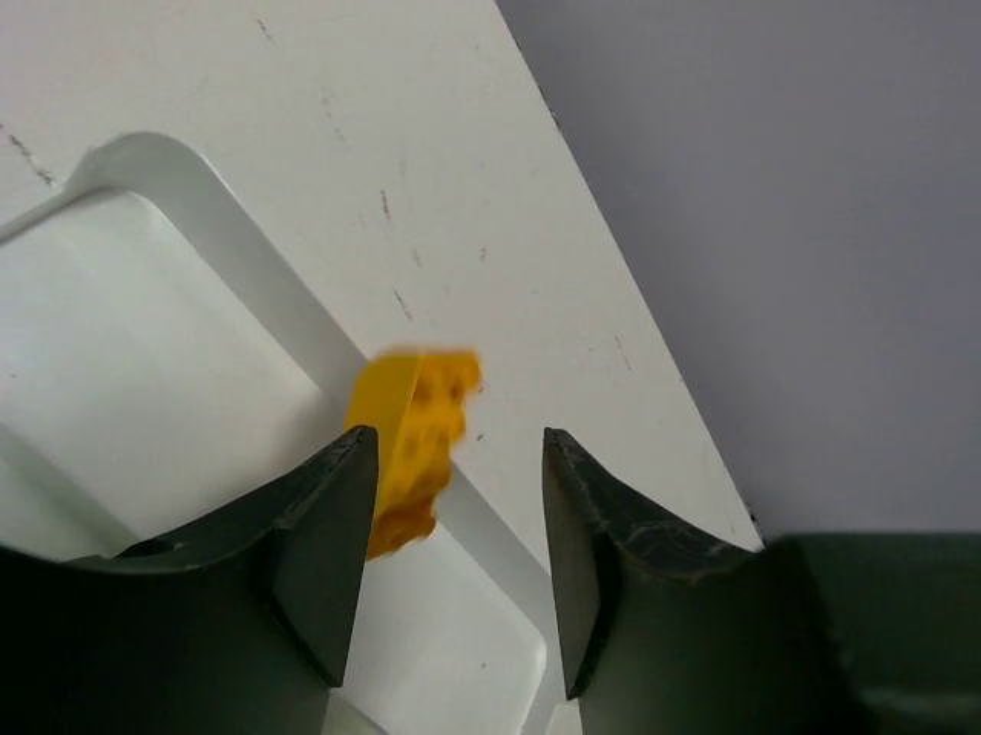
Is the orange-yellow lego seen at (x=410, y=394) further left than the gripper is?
Yes.
